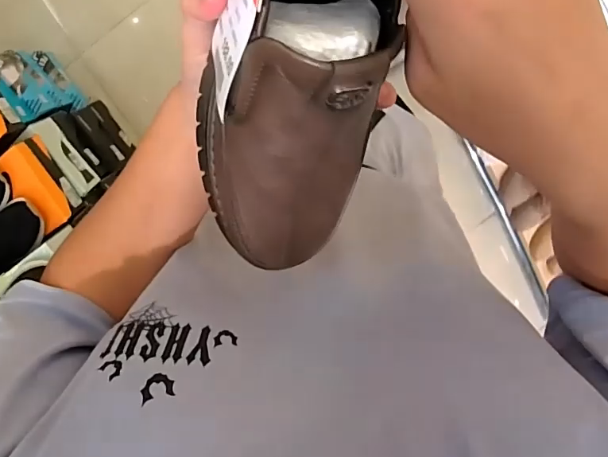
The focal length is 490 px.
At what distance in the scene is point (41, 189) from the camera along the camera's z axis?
2.909ft

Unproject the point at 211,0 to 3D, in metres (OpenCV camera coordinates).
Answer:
(-0.039, -0.098, 0.192)

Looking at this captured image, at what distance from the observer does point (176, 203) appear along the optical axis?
0.316 meters

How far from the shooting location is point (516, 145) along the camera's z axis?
0.166 m

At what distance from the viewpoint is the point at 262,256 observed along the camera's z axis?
27.1 cm

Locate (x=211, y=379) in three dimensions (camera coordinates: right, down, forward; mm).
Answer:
(-42, 74, 227)

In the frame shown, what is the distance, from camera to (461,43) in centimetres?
15.3

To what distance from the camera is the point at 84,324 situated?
29.9 centimetres

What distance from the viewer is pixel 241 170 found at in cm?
22.7

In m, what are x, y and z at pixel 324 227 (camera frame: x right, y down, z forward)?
(0.012, -0.001, 0.269)

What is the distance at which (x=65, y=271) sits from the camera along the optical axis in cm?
31.7

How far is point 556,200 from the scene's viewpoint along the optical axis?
175mm
